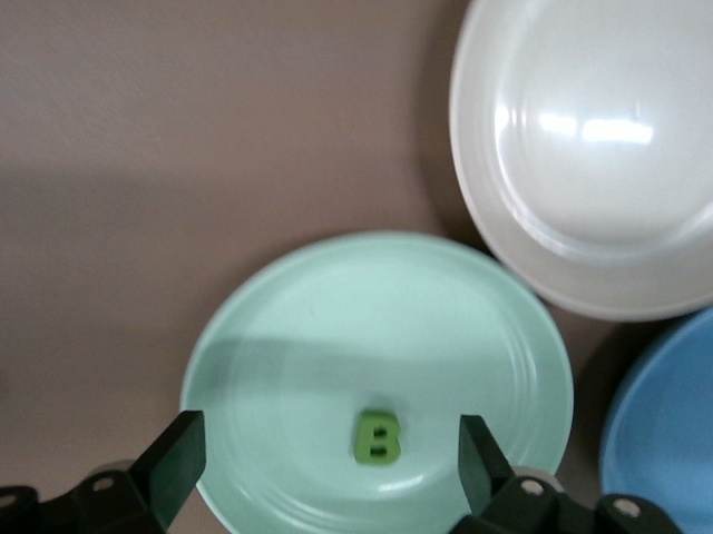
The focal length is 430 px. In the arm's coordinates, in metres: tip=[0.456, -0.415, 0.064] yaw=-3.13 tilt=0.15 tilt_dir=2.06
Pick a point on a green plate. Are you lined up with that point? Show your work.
Green plate: at (404, 327)
Spot straight below the gripper: (331, 362)
Error right in the picture ≈ 0.038 m
Error up in the picture ≈ 0.019 m
Picture right, in the arm's axes = (cos(yaw), sin(yaw)) = (cos(-3.13), sin(-3.13)) = (-1.000, -0.012)
Picture up, in the arm's axes = (-sin(yaw), cos(yaw)) = (0.012, -1.000)
Move = error right · picture right + error up · picture up = 0.038 · (-1.000, -0.012) + 0.019 · (0.012, -1.000) = (-0.038, -0.019) m
New position = tip + move = (0.456, -0.415) + (-0.038, -0.019) = (0.418, -0.434) m
Distance to move = √((-0.038)² + (-0.019)²) = 0.042 m
Lined up (within 0.02 m)? 0.042 ≥ 0.02, so no
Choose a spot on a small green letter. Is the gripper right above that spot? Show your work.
Small green letter: at (377, 447)
Spot straight below the gripper: (331, 362)
Error right in the picture ≈ 0.022 m
Error up in the picture ≈ -0.048 m
Picture right, in the arm's axes = (cos(yaw), sin(yaw)) = (cos(-3.13), sin(-3.13)) = (-1.000, -0.012)
Picture up, in the arm's axes = (-sin(yaw), cos(yaw)) = (0.012, -1.000)
Move = error right · picture right + error up · picture up = 0.022 · (-1.000, -0.012) + (-0.048) · (0.012, -1.000) = (-0.023, 0.048) m
New position = tip + move = (0.456, -0.415) + (-0.023, 0.048) = (0.433, -0.367) m
Distance to move = √((-0.023)² + 0.048²) = 0.053 m
Lined up (within 0.02 m)? 0.053 ≥ 0.02, so no
